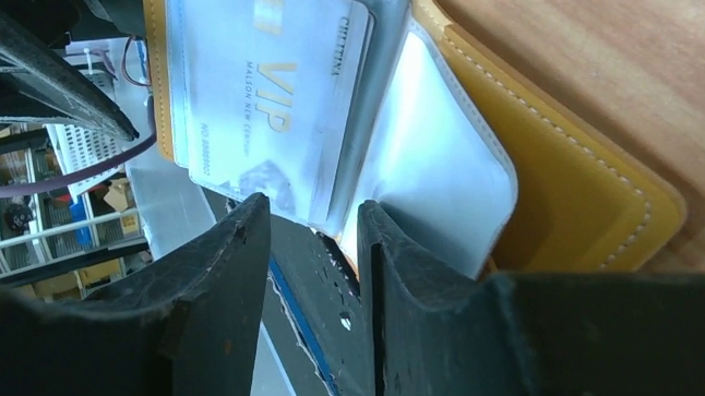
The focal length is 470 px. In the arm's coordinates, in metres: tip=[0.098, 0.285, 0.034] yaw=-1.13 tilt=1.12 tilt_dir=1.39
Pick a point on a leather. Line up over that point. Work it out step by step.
Leather: pixel (600, 213)
Going straight down, the gripper lands at: (336, 198)
Gap right in the picture ≈ 0.078 m
Gap up in the picture ≈ 0.025 m, ignoring height (the point only appears below the landing spot because of the viewpoint)
Picture right, in the arm's axes = (cos(yaw), sin(yaw)) = (cos(-1.13), sin(-1.13)) = (0.427, -0.904)
Picture up, in the arm's axes = (-sin(yaw), cos(yaw)) = (0.904, 0.427)
Move = gap right · picture right + gap up · picture up = 0.078 · (0.427, -0.904) + 0.025 · (0.904, 0.427) = (0.056, -0.060) m
New position = tip + move = (0.098, 0.285) + (0.056, -0.060) = (0.154, 0.225) m
Length of the move = √(0.056² + (-0.060)²) = 0.082 m
Already lined up (within 0.02 m)? 0.082 ≥ 0.02, so no
